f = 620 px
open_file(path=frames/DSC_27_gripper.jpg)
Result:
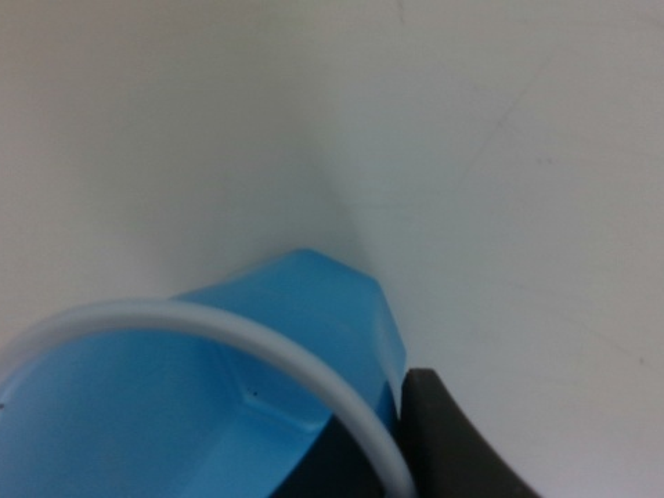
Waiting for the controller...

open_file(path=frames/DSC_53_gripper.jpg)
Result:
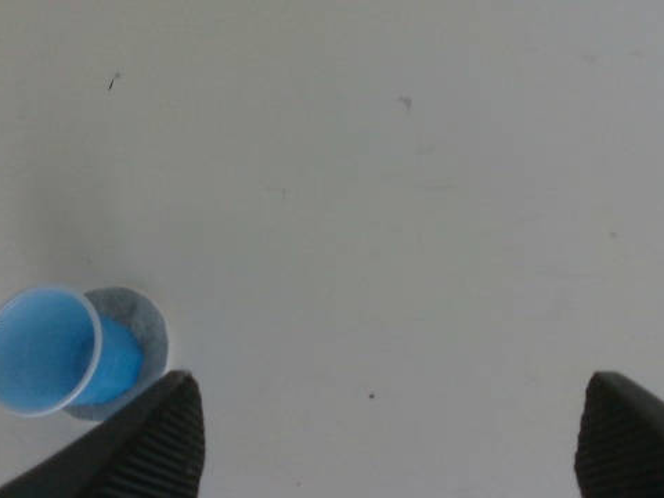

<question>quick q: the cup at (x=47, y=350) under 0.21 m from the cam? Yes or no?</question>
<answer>No.</answer>
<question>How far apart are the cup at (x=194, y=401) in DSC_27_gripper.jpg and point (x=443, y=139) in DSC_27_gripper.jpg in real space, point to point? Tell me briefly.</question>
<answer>Around 0.089 m.</answer>
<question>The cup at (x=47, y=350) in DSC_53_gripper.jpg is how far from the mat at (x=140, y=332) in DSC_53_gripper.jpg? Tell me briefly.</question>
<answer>My estimate is 0.057 m.</answer>
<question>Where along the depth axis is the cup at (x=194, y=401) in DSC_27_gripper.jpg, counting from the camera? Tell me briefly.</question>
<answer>It's roughly 0.157 m from the lens.</answer>
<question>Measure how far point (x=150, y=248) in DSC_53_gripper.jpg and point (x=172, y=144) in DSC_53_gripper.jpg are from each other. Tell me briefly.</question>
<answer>I get 0.078 m.</answer>
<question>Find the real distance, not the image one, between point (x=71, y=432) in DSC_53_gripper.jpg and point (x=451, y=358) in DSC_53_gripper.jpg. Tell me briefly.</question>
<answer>Roughly 0.255 m.</answer>
